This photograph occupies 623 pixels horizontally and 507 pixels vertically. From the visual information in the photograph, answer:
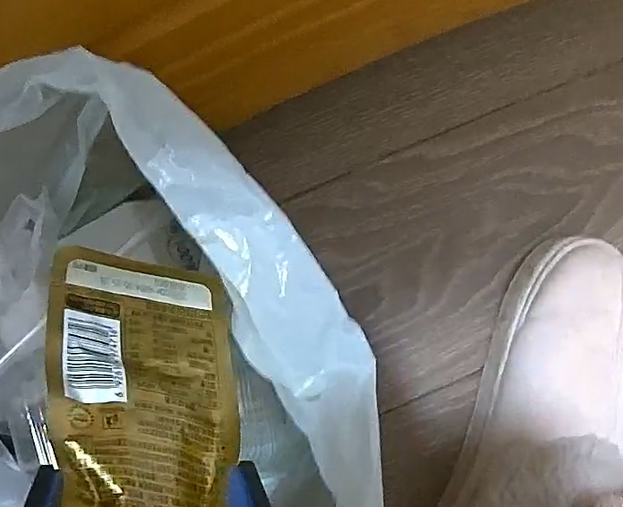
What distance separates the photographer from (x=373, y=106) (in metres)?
0.35

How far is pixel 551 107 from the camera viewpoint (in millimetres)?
348

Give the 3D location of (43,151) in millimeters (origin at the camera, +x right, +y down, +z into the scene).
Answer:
(-87, -37, 168)

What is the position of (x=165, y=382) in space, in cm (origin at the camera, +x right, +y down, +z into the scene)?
(-3.9, 3.4, 14.1)

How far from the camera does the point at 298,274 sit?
136 mm

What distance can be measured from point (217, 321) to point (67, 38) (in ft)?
0.32

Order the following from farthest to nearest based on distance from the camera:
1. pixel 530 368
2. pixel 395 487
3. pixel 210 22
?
pixel 395 487, pixel 530 368, pixel 210 22

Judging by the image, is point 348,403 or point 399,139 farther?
point 399,139

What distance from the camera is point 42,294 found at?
0.20m

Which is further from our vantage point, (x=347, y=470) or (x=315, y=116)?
(x=315, y=116)

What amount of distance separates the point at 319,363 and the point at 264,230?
3.6 centimetres

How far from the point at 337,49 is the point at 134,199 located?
0.396 feet

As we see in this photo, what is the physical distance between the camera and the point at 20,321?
19.5 cm

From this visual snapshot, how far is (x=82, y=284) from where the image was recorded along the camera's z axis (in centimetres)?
15.2

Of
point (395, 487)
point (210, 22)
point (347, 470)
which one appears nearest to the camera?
point (347, 470)

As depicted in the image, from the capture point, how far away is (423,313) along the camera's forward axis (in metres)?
0.33

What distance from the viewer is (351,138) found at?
13.64 inches

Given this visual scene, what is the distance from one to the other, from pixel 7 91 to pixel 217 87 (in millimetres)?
105

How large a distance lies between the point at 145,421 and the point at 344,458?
0.05 meters

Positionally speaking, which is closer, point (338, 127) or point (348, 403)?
point (348, 403)

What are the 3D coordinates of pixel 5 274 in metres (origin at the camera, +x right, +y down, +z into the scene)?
(-0.118, 0.006, 0.192)

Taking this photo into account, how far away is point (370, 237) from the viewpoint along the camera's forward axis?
1.112ft

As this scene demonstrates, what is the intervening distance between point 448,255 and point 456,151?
2.61 inches
